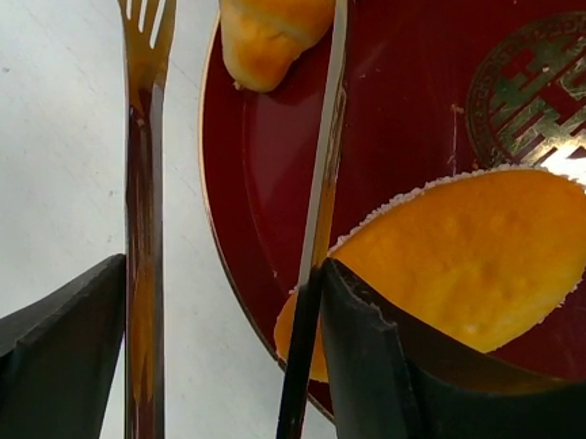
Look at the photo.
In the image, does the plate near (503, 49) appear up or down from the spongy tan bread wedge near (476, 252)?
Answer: up
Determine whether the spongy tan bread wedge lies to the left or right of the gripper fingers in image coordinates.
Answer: right
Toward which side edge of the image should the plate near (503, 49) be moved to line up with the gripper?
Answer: left
